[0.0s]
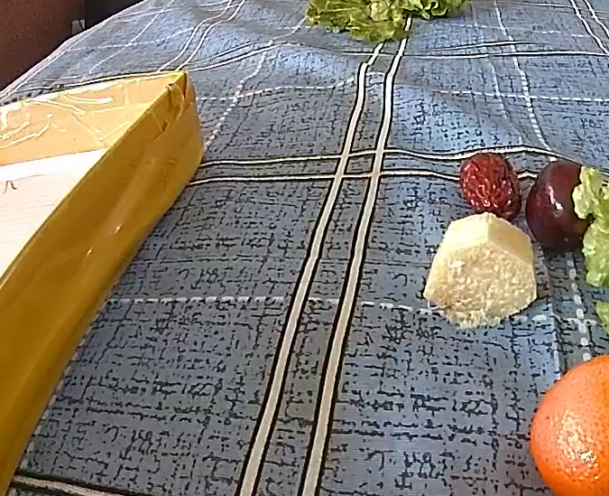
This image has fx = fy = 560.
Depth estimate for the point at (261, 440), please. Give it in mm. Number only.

132

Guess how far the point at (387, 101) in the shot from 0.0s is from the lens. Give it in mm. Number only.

264

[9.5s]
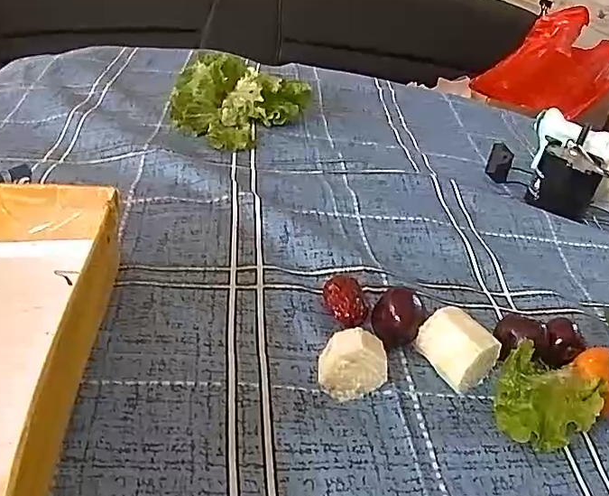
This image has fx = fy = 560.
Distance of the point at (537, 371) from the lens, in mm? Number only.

254

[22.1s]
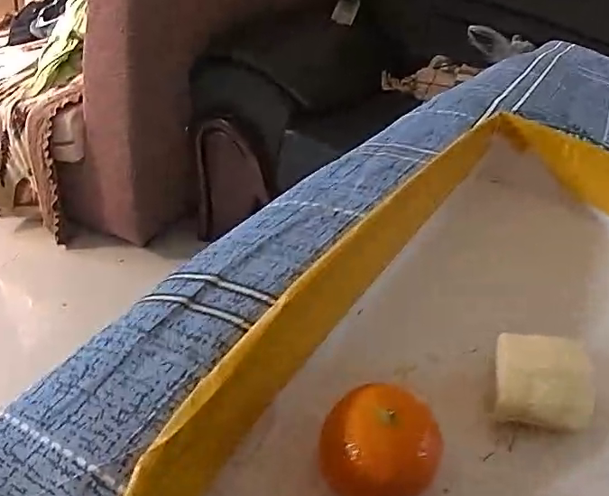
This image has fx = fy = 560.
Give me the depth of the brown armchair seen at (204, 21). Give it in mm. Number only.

1237

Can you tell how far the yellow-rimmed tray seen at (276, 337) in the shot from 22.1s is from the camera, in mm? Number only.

160

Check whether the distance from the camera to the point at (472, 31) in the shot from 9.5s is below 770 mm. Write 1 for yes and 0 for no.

0

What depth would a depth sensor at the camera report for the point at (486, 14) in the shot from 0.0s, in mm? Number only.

419

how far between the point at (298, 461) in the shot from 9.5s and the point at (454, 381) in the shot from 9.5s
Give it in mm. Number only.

88

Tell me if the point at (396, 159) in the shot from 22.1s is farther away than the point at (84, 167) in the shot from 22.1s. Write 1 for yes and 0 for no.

0

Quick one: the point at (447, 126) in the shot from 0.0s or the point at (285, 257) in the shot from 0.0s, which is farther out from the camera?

point at (447, 126) in the shot from 0.0s

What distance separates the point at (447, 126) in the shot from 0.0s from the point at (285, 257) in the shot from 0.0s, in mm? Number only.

102

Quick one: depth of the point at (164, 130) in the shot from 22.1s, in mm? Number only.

1334

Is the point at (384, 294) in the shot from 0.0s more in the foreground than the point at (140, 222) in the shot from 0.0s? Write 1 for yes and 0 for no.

1

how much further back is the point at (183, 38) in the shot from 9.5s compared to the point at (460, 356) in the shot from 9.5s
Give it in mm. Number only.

1156

